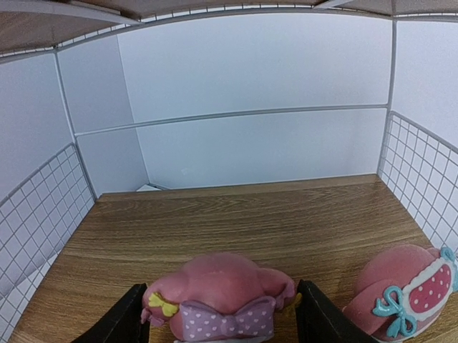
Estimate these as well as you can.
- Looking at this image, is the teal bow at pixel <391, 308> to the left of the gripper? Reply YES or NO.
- NO
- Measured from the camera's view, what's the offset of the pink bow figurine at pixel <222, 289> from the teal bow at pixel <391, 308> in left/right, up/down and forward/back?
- left 2.1 inches, up 0.3 inches and forward 0.5 inches
